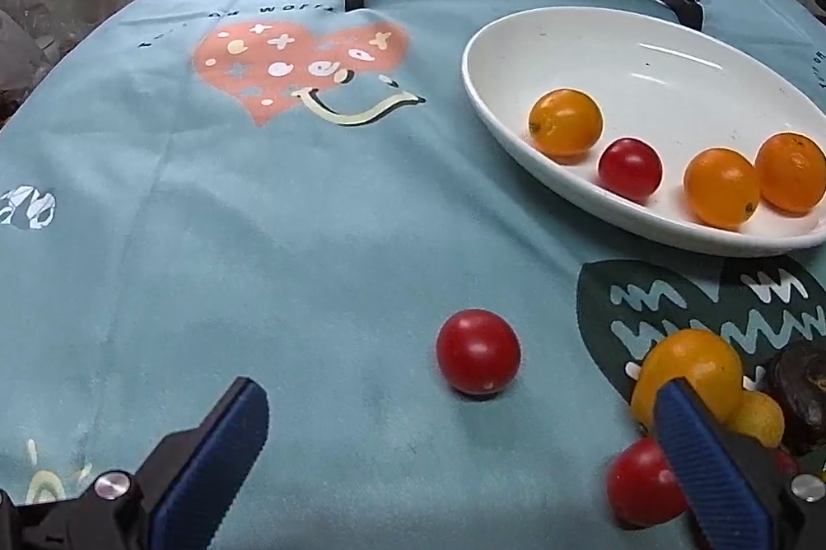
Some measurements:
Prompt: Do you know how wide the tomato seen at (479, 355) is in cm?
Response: 2.8 cm

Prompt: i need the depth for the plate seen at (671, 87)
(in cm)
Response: 33.7 cm

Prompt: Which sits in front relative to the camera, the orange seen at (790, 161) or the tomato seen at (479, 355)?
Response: the tomato

